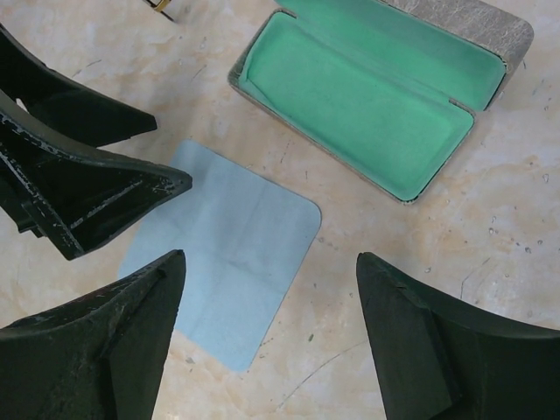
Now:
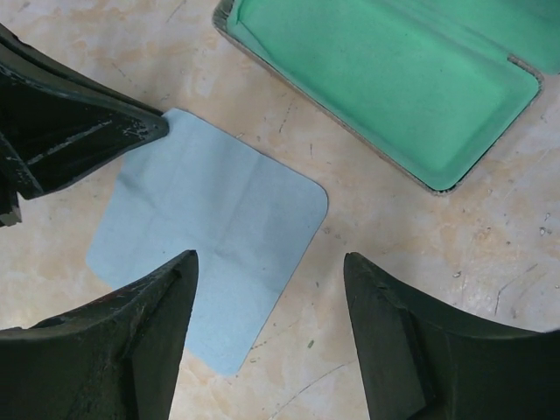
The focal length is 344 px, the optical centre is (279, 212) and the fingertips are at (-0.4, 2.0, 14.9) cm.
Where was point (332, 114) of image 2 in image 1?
[322, 146]
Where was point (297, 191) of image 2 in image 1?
[297, 209]
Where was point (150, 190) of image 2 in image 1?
[176, 213]
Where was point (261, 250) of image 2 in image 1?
[267, 259]
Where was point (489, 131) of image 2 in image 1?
[441, 154]
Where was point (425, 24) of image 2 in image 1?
[388, 78]
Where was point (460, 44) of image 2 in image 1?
[415, 92]
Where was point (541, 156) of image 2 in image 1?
[484, 172]
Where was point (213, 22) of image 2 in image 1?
[227, 80]
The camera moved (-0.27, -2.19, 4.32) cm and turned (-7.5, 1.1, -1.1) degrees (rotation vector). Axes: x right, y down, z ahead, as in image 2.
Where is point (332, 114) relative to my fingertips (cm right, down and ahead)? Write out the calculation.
Same point in image 1: (322, 146)
Lens distortion: small
Without the rotation = (322, 146) rotated by (7.5, -1.1, 1.1) degrees = (318, 99)
Disparity in y = 99 − 114 = -15 px
Pixels from centre = 99 − 212 = -113 px
Depth = (focal length × move down − pixels from centre × move ahead) / disparity = (344 × (-2.19) − (-113) × 4.32) / (-15) = (-753.36 − (-488.16)) / (-15) = -265.2 / (-15) = 17.7 cm
Right of the camera = (x − centre x) × depth / focal length = (332 − 279) × 17.7 / 344 = 2.7 cm
Down from the camera = (y − centre y) × depth / focal length = (114 − 212) × 17.7 / 344 = -5.0 cm
From the fingertips = (right, down, depth) − fingertips = (2.7, -5.0, 17.7) − (-0.4, 2.0, 14.9) = (3.1, -7.0, 2.8) cm
Between the fingers? no
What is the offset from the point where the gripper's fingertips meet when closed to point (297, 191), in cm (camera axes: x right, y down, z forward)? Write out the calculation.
Same point in image 1: (297, 209)
Lens distortion: small
Without the rotation = (297, 209) rotated by (7.5, -1.1, 1.1) degrees = (291, 164)
Disparity in y = 164 − 191 = -27 px
Pixels from centre = 164 − 212 = -48 px
Depth = (focal length × move down − pixels from centre × move ahead) / disparity = (344 × (-2.19) − (-48) × 4.32) / (-27) = (-753.36 − (-207.36)) / (-27) = -546 / (-27) = 20.2 cm
Right of the camera = (x − centre x) × depth / focal length = (297 − 279) × 20.2 / 344 = 1.1 cm
Down from the camera = (y − centre y) × depth / focal length = (191 − 212) × 20.2 / 344 = -1.2 cm
From the fingertips = (right, down, depth) − fingertips = (1.1, -1.2, 20.2) − (-0.4, 2.0, 14.9) = (1.5, -3.2, 5.3) cm
Between the fingers? no
